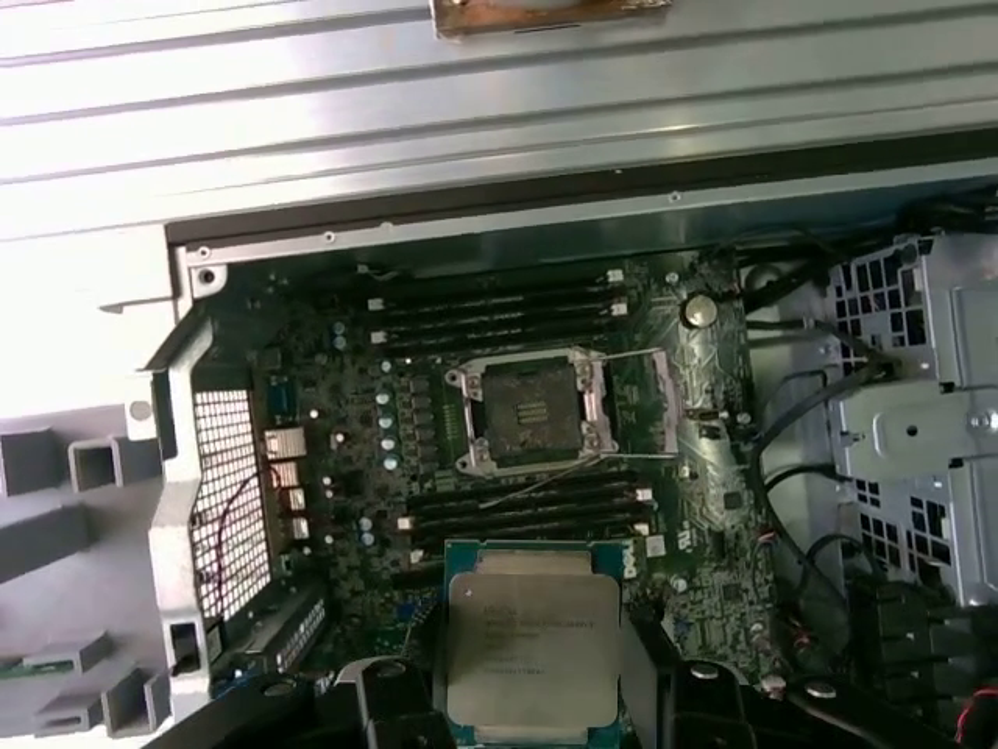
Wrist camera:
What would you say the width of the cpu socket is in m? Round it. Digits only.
0.09

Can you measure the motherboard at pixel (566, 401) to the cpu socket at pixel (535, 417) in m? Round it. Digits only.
0.02

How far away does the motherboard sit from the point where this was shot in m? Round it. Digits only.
0.39

